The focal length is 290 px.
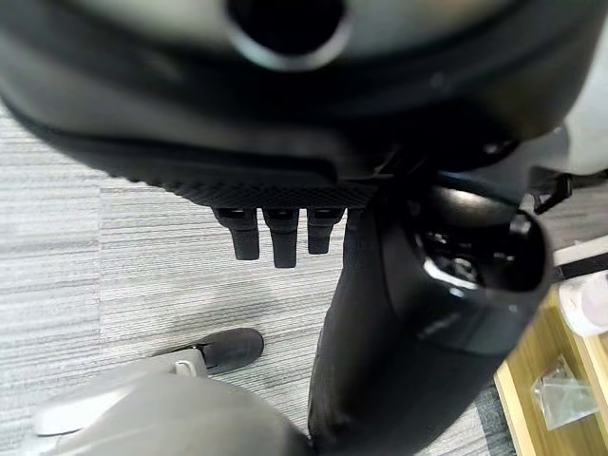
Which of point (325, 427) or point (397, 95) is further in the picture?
point (325, 427)

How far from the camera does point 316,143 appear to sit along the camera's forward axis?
58 mm

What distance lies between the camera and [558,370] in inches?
21.01

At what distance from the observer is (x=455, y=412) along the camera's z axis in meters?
0.071

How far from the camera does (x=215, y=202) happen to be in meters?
0.086

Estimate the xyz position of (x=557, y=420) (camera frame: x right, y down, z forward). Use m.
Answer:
(0.424, 0.320, 0.506)

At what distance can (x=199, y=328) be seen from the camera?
1.698ft

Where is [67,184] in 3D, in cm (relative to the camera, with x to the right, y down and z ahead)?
(-44.7, -9.8, 51.6)

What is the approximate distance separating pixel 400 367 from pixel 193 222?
21.66 inches

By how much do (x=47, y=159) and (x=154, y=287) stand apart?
0.303 meters

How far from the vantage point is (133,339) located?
1.615 ft

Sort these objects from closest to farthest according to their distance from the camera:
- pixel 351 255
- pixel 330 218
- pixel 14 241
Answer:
pixel 351 255 < pixel 330 218 < pixel 14 241

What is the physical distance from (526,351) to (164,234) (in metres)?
0.701

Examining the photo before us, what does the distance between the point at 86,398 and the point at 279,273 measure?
376mm

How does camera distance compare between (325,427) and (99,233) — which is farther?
(99,233)

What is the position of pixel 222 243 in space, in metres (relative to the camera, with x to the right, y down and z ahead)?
(-0.182, 0.008, 0.554)

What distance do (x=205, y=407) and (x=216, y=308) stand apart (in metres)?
0.403

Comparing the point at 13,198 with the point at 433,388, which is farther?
the point at 13,198

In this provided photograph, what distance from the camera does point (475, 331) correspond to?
2.22 inches

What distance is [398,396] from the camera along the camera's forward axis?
6.9 cm

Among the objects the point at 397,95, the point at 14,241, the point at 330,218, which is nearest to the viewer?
the point at 397,95

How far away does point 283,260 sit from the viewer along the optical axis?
0.175 meters

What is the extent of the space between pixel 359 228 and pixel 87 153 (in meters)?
0.062
